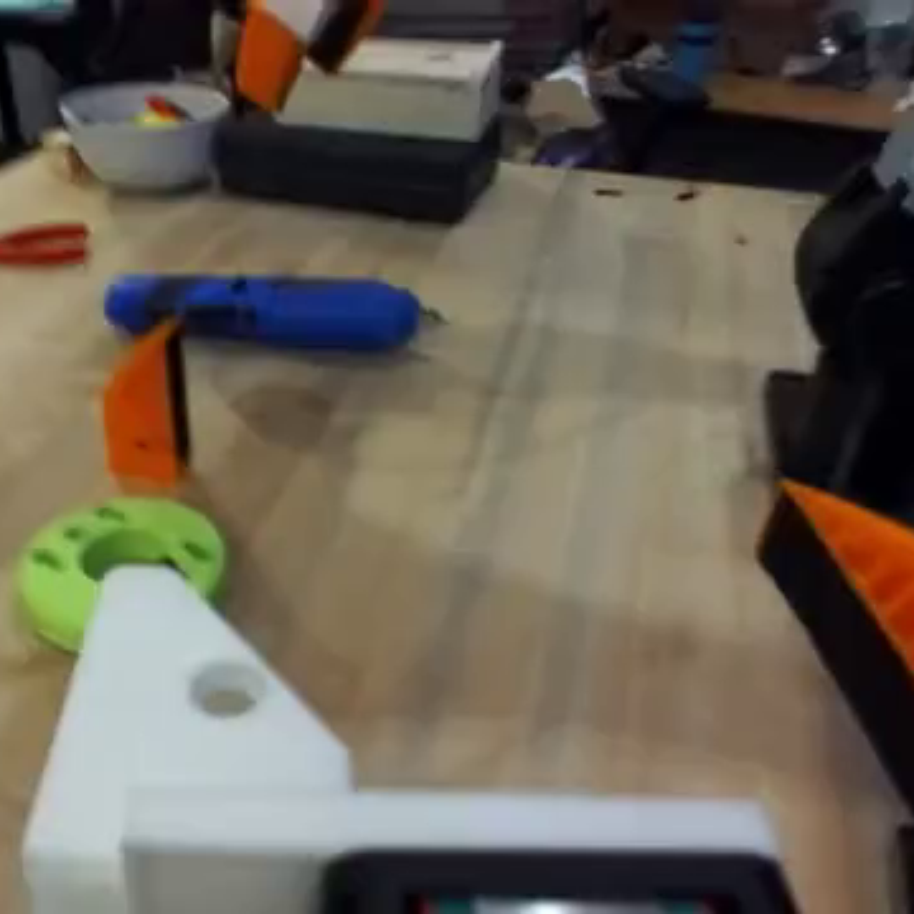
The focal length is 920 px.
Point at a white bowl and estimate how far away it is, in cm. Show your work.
Position in the image: (135, 156)
Edges: (72, 135), (211, 135)
Span in the image = 211 - 72 = 139 px
Physical span ≈ 12.1 cm
Depth = focal length × physical span / span in the image = 920 × 12.1 / 139 = 80.1 cm
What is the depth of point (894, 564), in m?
0.169
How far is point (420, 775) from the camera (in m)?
0.337
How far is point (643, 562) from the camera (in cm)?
43.8
